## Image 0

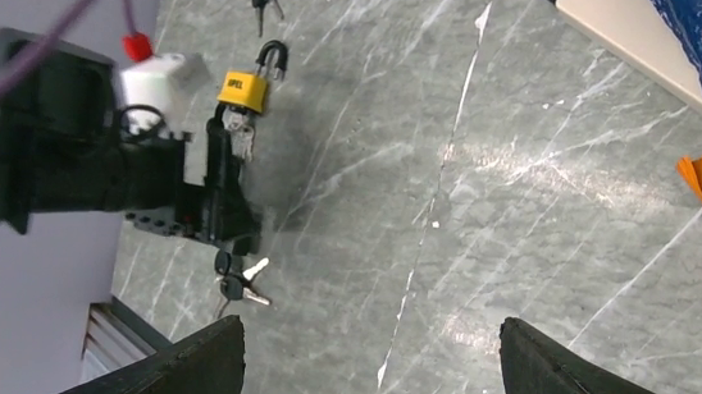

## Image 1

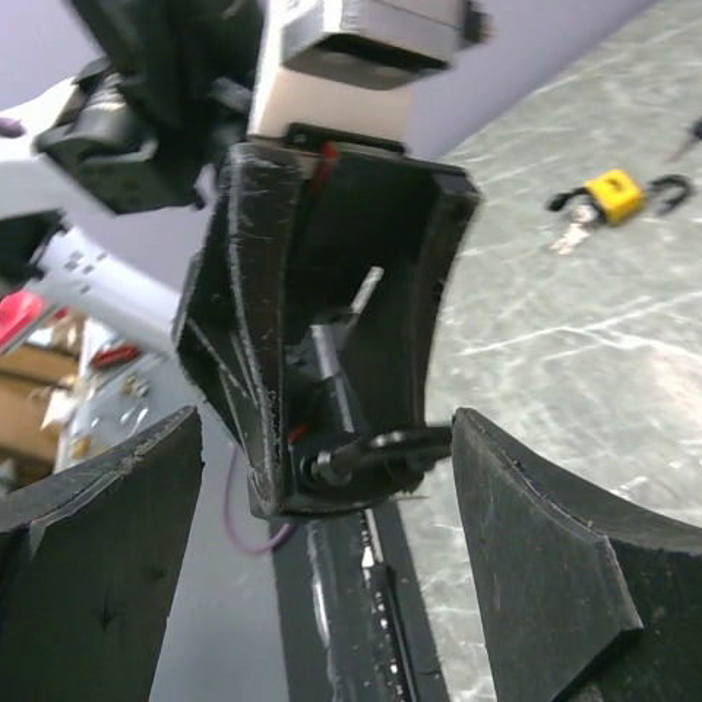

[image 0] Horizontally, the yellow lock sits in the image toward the left.
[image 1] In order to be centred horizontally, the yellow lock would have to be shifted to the left.
